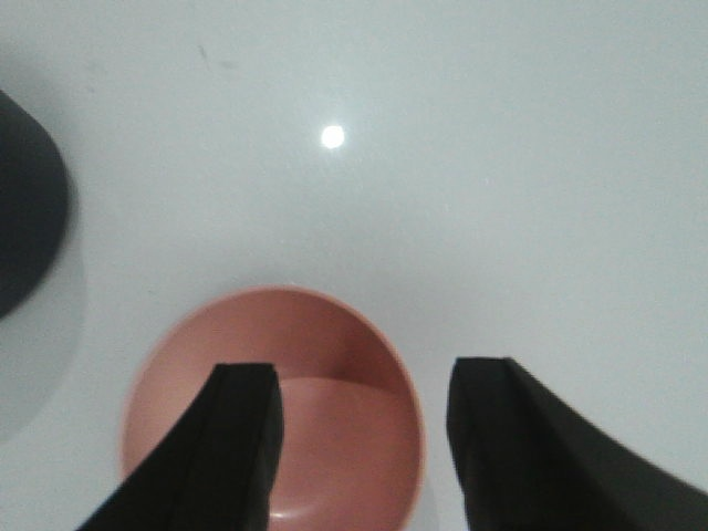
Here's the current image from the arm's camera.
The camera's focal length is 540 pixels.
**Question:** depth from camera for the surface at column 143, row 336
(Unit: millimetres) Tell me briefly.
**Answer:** I'd estimate 305mm.

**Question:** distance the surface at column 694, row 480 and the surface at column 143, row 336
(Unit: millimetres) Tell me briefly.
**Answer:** About 293mm.

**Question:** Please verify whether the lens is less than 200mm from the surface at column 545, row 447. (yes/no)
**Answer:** Yes

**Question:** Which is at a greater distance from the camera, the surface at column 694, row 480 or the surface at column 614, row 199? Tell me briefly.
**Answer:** The surface at column 614, row 199 is the farther one.

